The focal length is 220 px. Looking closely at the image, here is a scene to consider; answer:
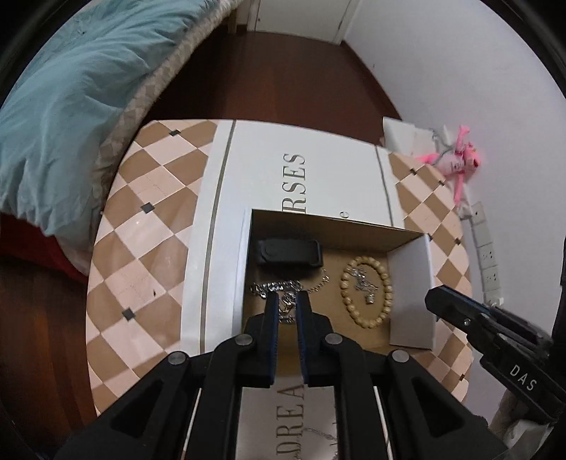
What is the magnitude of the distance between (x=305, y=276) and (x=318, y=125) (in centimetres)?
94.6

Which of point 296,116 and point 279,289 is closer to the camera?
point 279,289

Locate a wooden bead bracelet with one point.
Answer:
(368,293)

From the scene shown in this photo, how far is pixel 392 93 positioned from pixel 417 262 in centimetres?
140.5

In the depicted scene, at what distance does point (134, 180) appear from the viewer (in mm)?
220

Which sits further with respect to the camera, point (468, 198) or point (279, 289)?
point (468, 198)

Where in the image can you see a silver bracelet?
(318,433)

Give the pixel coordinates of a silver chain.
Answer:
[276, 288]

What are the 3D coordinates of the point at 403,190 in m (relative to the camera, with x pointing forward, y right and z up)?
(0.299, 0.187, 0.079)

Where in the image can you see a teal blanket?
(71, 88)

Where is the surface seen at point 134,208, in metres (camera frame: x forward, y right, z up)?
(0.210, -0.177, 0.038)

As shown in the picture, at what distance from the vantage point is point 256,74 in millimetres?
1017

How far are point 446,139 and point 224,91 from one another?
110.1cm

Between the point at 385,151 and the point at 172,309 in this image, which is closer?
the point at 172,309

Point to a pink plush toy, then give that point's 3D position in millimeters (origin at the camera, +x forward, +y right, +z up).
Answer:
[460, 155], at (595, 687, 333)

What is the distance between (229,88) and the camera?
0.931m

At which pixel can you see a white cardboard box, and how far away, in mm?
(412, 293), 199 mm

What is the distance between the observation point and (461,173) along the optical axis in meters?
0.632

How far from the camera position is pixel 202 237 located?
0.217 metres

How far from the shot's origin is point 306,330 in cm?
8.6

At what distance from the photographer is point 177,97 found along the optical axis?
854mm

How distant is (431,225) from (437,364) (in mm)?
217

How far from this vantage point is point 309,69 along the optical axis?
44.93 inches
